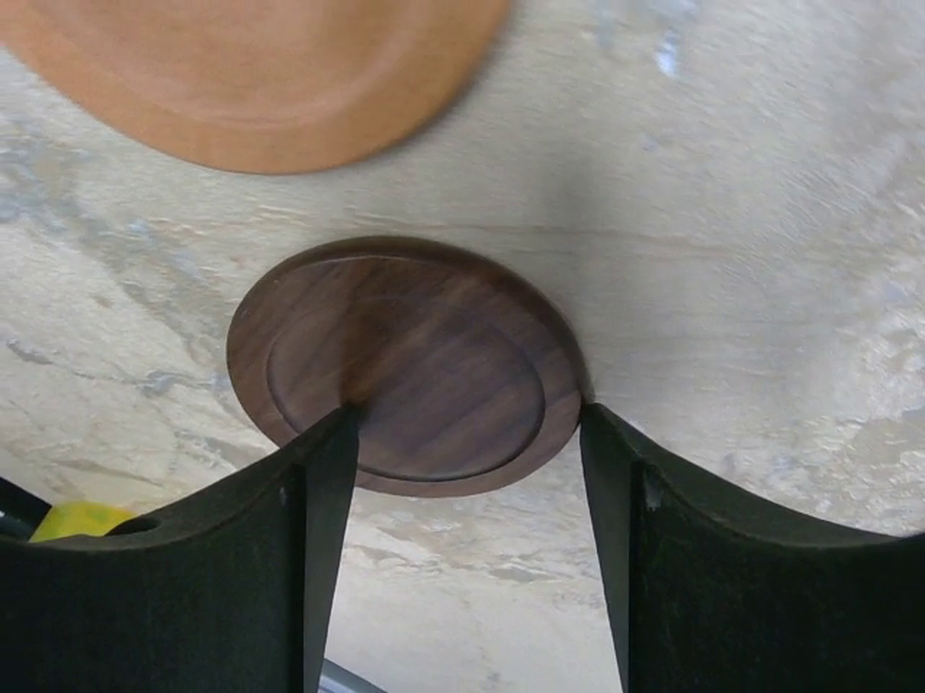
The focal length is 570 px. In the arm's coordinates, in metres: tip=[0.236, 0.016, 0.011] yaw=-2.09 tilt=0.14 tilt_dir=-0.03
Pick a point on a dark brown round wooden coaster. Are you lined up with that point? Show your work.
Dark brown round wooden coaster: pixel (460, 367)
Where the gripper would land: (467, 414)
Offset right in the picture ≈ -0.001 m
Offset up in the picture ≈ 0.019 m
Picture right, in the arm's axes = (cos(yaw), sin(yaw)) = (cos(-2.09), sin(-2.09)) = (-0.496, -0.868)
Picture up, in the arm's axes = (-sin(yaw), cos(yaw)) = (0.868, -0.496)
Move = offset right × picture right + offset up × picture up = -0.001 × (-0.496, -0.868) + 0.019 × (0.868, -0.496) = (0.017, -0.009) m
New position = tip + move = (0.236, 0.016) + (0.017, -0.009) = (0.253, 0.007) m
Distance to move = √(0.017² + (-0.009)²) = 0.019 m
Lined up (within 0.02 m)? 0.019 < 0.02, so yes
